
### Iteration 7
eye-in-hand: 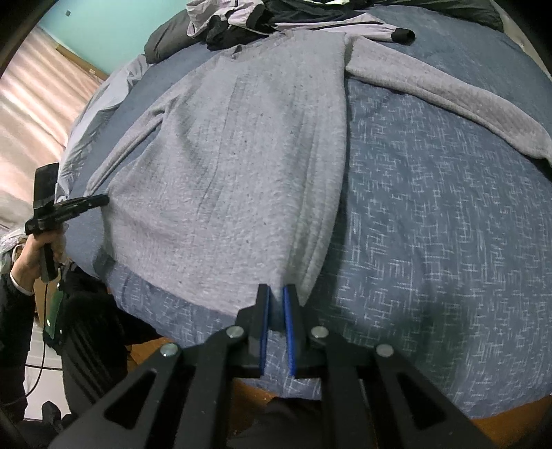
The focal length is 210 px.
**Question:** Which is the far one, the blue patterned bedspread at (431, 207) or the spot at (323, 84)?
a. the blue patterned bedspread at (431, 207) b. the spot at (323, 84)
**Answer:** b. the spot at (323, 84)


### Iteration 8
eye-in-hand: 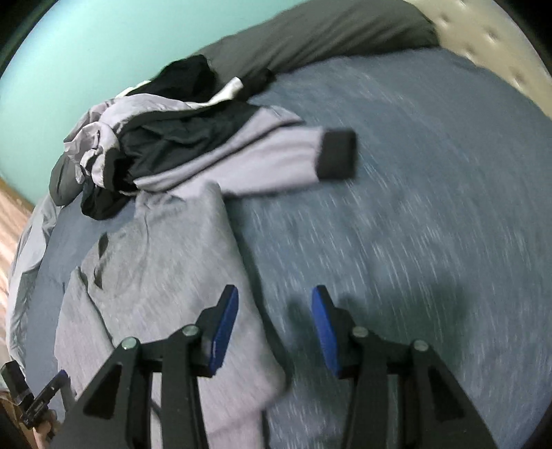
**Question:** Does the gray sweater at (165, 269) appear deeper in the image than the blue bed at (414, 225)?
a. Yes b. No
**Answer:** a. Yes

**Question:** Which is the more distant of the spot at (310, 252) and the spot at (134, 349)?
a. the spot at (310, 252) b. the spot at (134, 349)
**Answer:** a. the spot at (310, 252)

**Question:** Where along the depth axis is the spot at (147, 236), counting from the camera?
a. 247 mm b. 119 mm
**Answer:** a. 247 mm

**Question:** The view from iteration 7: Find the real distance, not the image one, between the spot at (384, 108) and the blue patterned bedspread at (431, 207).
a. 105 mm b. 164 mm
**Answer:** b. 164 mm

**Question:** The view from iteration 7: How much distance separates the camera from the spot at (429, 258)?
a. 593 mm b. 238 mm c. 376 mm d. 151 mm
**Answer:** d. 151 mm

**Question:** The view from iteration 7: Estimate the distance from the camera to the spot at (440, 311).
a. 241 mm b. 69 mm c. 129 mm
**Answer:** c. 129 mm

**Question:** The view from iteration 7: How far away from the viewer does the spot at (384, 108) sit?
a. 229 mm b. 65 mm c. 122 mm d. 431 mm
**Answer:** a. 229 mm

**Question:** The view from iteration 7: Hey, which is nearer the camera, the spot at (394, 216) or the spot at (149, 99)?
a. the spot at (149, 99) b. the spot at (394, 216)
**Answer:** b. the spot at (394, 216)

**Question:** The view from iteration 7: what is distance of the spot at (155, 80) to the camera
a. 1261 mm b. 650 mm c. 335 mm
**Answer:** b. 650 mm

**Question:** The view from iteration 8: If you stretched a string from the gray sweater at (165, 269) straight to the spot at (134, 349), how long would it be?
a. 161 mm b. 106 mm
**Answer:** a. 161 mm

